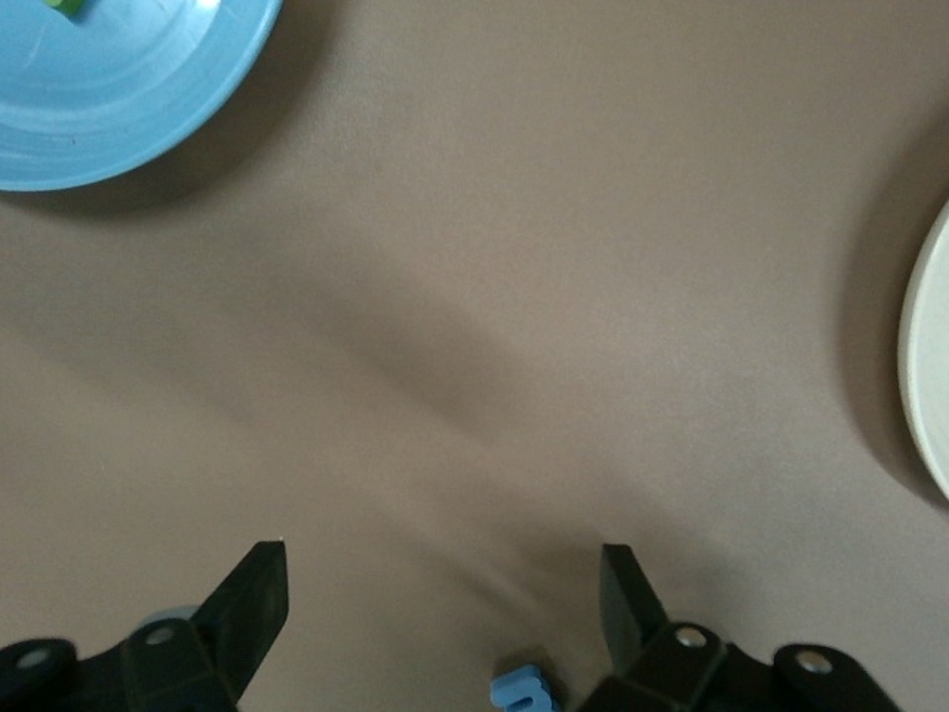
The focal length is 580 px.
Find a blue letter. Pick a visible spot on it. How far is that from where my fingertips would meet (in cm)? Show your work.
Where the fingertips would meet: pixel (443, 579), depth: about 16.4 cm
Blue letter: pixel (521, 691), depth: about 24.9 cm
Forward = object depth - fingertip depth = 24.9 - 16.4 = 8.5 cm
Right of the fingertips: about 2.9 cm
Down from the fingertips: about 8.2 cm
Total distance = sqrt(forward^2 + right^2 + down^2) = sqrt(8.5^2 + 2.9^2 + 8.2^2) = 12.2 cm
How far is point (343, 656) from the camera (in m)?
0.256
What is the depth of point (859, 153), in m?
0.211
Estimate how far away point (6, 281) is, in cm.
22.4
